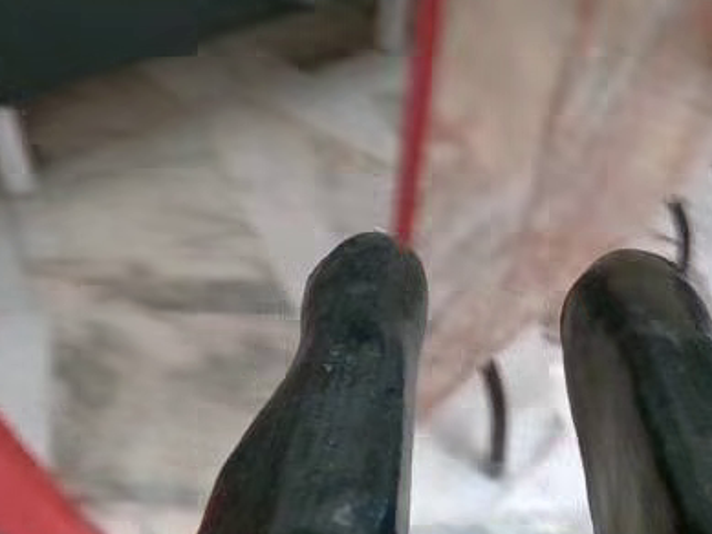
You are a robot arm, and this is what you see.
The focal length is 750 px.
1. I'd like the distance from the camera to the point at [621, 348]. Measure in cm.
7.5 cm
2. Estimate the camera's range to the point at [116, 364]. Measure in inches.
38.9 in
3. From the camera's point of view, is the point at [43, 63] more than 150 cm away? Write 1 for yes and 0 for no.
0
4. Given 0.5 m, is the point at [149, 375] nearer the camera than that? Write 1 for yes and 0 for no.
0
